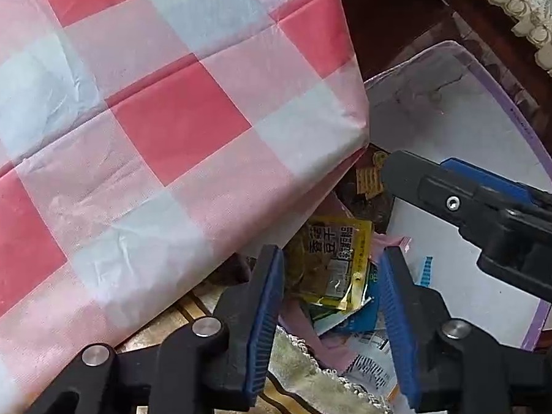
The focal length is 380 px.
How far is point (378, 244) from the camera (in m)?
0.314
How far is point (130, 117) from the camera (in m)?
0.164
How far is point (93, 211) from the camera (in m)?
0.141
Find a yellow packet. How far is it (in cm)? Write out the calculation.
Position in the image: (329, 248)
Edges: (321, 305), (330, 216)
Span in the image = √((330 − 321)² + (305 − 216)²) = 89 px
Physical span ≈ 7.1 cm
Distance = focal length × physical span ÷ span in the image = 380 × 7.1 ÷ 89 = 30.3 cm
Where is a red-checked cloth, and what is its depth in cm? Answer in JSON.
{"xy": [101, 71], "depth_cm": 16.4}
